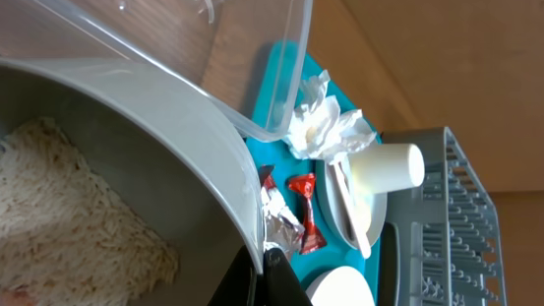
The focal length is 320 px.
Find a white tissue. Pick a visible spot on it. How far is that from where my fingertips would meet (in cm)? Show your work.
Where the fingertips would meet: at (257, 260), depth ~ 9.5 cm
White tissue: at (322, 138), depth ~ 33.2 cm
Ahead = object depth - fingertip depth = 33.2 - 9.5 = 23.7 cm
Right of the fingertips ~ 6.5 cm
Down from the fingertips ~ -4.4 cm
Total distance = sqrt(ahead**2 + right**2 + down**2) = sqrt(23.7**2 + 6.5**2 + (-4.4)**2) = 25.0 cm
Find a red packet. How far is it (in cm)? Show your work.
Pixel: (302, 182)
Edge pixels: (301, 176), (314, 250)
Span in the image = sqrt((314 - 301)**2 + (250 - 176)**2) = 75 px
Physical span ~ 8.2 cm
Depth = focal length * physical span / span in the image = 320 * 8.2 / 75 = 35.0 cm
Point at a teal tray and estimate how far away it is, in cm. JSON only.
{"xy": [336, 255], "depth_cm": 40.6}
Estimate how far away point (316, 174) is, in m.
0.389
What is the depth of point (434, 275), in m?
0.440
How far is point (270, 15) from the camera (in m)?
0.269
